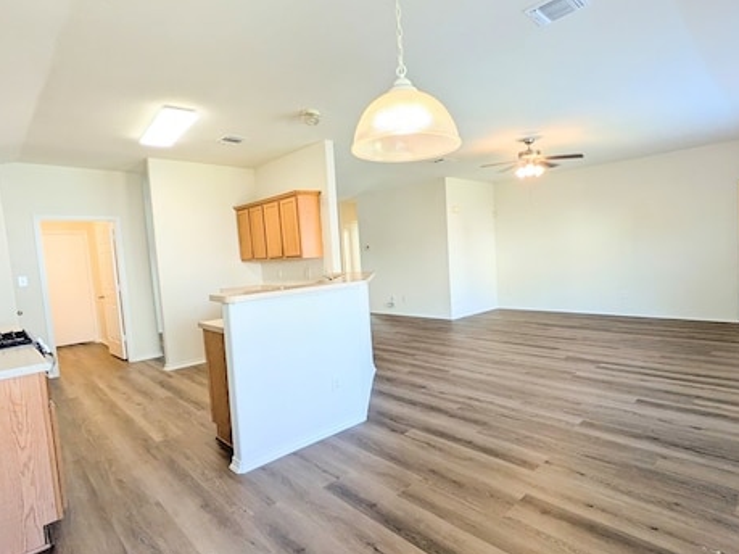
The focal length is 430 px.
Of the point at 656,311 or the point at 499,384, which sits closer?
the point at 499,384

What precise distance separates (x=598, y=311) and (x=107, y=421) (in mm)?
7532

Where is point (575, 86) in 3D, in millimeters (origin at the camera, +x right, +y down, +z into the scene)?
(1854, -1700, 3718)

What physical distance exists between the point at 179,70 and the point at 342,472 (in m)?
3.01

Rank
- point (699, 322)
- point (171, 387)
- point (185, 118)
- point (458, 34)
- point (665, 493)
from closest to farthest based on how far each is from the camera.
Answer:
point (665, 493) < point (458, 34) < point (185, 118) < point (171, 387) < point (699, 322)

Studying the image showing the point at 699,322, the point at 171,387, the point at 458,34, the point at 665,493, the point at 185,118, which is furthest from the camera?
the point at 699,322

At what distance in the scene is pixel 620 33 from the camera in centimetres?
283

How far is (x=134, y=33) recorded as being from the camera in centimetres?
267

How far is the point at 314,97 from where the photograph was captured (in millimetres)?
3798

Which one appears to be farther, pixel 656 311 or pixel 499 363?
pixel 656 311

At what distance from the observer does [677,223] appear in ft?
21.6

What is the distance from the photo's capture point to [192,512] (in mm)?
2469

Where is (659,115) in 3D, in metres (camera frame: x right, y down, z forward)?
(3.26, -1.81, 4.60)

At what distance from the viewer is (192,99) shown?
146 inches

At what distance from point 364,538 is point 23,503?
167cm

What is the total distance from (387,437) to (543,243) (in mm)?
6302

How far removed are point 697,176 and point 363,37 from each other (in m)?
6.19

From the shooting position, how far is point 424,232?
8.29 metres

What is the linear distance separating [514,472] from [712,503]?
1.01 m

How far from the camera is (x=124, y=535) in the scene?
2.32m

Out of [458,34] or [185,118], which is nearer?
[458,34]

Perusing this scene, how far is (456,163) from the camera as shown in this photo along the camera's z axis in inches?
266

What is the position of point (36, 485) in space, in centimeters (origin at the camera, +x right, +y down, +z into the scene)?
(-163, 103, 223)
